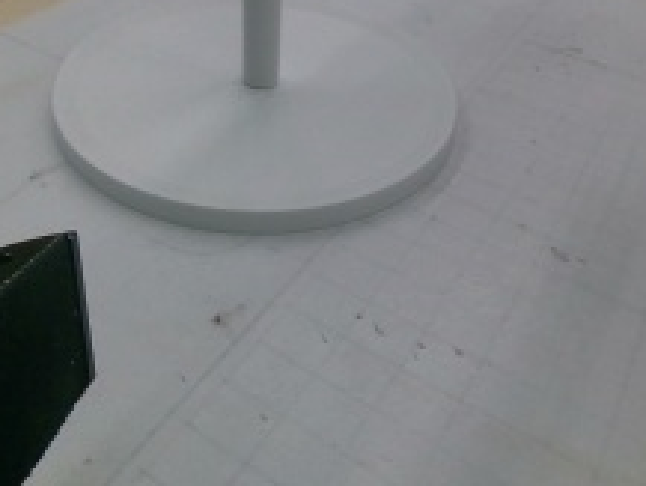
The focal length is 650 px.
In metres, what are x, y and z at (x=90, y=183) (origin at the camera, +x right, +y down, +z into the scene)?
(-0.104, -0.027, 0.291)

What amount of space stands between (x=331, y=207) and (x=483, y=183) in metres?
0.08

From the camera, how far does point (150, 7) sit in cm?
39.3

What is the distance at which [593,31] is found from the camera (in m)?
0.44

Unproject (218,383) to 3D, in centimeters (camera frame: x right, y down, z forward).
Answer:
(-3.6, 4.8, 22.3)

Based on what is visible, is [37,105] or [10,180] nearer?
[10,180]

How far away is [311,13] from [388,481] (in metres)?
0.30

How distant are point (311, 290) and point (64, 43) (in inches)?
9.26

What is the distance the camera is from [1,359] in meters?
0.07

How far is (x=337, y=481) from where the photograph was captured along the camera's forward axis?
0.20 m

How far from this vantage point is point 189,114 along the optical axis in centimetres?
31.7

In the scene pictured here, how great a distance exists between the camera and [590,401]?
227 mm

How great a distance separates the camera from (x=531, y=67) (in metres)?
0.40

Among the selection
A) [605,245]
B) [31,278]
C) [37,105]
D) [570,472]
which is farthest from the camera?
[37,105]

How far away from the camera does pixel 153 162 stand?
28.8 cm

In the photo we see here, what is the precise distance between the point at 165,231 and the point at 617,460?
190mm

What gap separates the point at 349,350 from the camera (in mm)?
236

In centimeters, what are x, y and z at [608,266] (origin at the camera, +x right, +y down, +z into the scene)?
(12.3, 1.0, 27.6)

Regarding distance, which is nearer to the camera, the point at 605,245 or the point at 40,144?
the point at 605,245

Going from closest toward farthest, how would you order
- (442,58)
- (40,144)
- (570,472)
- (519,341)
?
1. (570,472)
2. (519,341)
3. (40,144)
4. (442,58)

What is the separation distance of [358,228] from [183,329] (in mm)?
89

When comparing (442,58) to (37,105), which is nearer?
(37,105)

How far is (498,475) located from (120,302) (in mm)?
147
